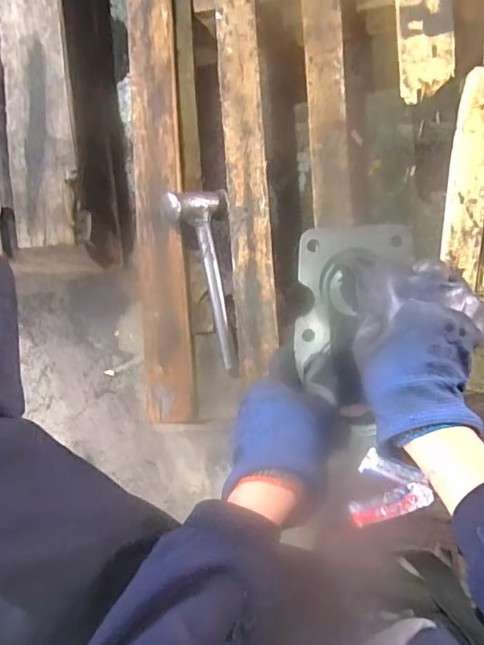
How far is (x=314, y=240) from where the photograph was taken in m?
0.47

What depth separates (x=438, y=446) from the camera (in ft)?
1.17

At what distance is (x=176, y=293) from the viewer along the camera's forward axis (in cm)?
60.4

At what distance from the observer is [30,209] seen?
65.8 centimetres

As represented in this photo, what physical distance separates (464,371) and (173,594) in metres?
0.25

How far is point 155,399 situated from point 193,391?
43 millimetres

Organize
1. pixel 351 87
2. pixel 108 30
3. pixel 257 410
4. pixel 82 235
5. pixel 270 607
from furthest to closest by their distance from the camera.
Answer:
pixel 108 30, pixel 351 87, pixel 82 235, pixel 257 410, pixel 270 607

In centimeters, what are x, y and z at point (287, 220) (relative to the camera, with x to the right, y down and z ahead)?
(6.3, -13.7, 73.6)

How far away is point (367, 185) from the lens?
717mm

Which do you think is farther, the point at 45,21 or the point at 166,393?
the point at 45,21

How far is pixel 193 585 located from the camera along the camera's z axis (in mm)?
316

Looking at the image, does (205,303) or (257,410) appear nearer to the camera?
(257,410)

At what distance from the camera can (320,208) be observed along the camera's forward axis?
603 mm

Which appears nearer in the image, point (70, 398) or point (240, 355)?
point (240, 355)

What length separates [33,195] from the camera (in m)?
0.66

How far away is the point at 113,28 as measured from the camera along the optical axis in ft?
2.63

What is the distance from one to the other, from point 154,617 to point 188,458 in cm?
40.6

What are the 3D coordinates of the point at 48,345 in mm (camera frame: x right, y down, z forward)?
(-276, 35, 767)

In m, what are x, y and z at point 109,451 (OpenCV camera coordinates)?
(-0.183, 0.180, 0.727)

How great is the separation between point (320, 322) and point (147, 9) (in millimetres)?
439

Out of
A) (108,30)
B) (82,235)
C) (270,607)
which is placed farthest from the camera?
(108,30)

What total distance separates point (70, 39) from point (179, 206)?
0.35 m

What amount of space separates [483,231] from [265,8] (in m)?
0.44
